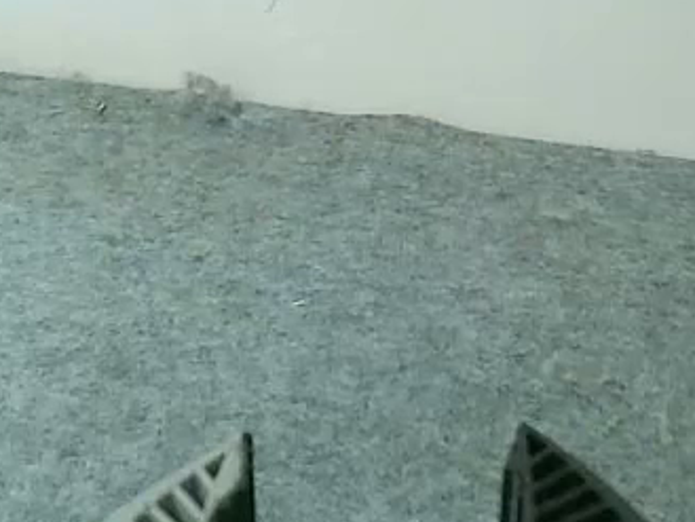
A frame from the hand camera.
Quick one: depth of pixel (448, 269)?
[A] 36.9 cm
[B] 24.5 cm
A

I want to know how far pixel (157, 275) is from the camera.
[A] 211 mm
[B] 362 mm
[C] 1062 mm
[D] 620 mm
B

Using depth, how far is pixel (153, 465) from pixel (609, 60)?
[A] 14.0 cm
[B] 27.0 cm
B

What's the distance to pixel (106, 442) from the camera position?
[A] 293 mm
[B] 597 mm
A

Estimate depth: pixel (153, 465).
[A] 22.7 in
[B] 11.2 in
B

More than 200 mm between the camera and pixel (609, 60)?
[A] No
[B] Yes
B

